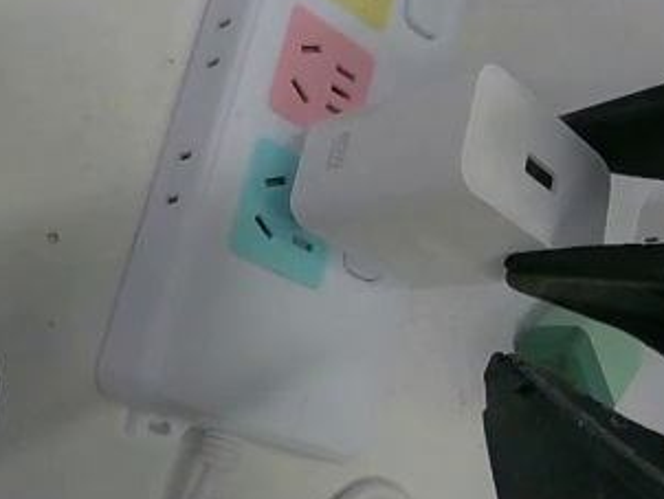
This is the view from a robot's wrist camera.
To slide the white power strip toward the white plug, which way should I push it, left or right, from the camera's view?
1. left
2. right
2. right
Which side of the white power strip, left or right in the camera view, faces away from the white plug?
1. right
2. left
2. left
If the photo is cropped starting at the lower edge, would the white plug be removed before the white power strip?
1. no
2. yes
1. no
If this picture were rotated 90 degrees counterclockwise, which of the white power strip or the white plug would be further left?
1. the white power strip
2. the white plug
2. the white plug
